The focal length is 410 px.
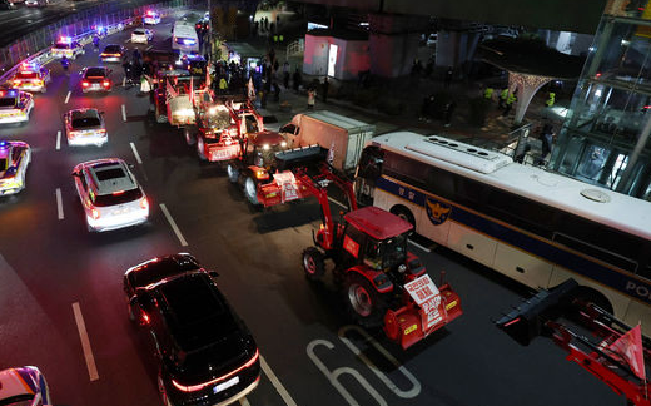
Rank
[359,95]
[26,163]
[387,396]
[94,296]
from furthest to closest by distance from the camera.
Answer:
[359,95] → [26,163] → [94,296] → [387,396]

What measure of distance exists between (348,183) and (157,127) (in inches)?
647

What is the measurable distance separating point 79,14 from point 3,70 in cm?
2194

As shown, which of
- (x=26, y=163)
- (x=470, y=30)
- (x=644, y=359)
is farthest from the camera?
(x=470, y=30)

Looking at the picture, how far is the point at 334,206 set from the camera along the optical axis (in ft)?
56.5

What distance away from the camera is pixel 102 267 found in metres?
12.5

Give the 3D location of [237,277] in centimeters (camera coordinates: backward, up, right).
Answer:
(-1235, -224, -258)

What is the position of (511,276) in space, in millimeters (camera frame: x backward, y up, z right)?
(-12021, -2249, 5716)

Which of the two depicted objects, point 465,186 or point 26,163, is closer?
point 465,186

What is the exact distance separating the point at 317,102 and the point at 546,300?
26123 mm

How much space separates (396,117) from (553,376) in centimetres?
2186

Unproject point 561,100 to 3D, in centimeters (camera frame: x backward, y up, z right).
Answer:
(-3544, 907, 2111)

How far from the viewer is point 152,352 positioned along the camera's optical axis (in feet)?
30.9

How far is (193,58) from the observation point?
34681 mm

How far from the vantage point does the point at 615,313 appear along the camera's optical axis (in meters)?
10.1

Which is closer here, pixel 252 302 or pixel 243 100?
pixel 252 302

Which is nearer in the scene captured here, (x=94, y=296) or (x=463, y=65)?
(x=94, y=296)

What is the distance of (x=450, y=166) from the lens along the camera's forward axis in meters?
13.1

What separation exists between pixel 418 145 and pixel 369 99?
16.8 m

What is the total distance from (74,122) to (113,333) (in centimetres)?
1398

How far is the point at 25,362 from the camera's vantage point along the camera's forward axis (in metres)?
9.29

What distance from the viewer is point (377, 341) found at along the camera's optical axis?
399 inches

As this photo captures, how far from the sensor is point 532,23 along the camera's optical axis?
68.1ft
